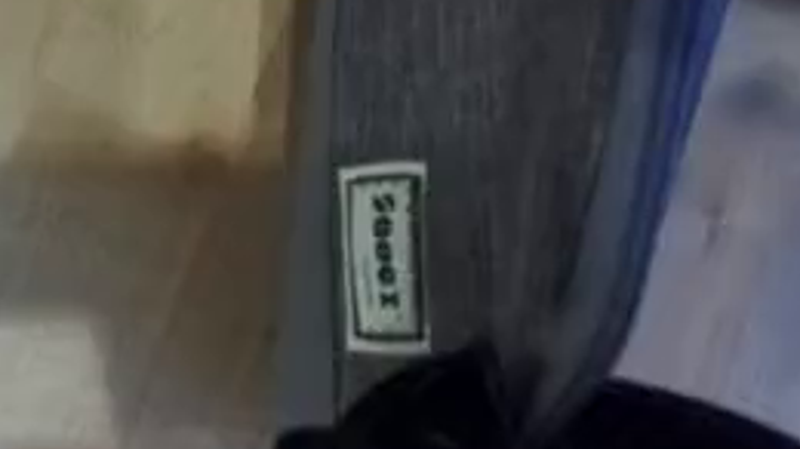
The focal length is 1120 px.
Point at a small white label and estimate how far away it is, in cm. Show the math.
Pixel: (383, 256)
Endpoints: (380, 164), (384, 355)
Apparent size = sqrt((384 - 380)^2 + (355 - 164)^2) = 191 px
Physical size: about 3.6 cm
Depth = focal length * physical size / apparent size = 1120 * 3.6 / 191 = 21.1 cm
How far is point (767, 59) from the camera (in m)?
0.29
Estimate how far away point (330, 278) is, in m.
0.21
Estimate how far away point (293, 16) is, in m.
0.26
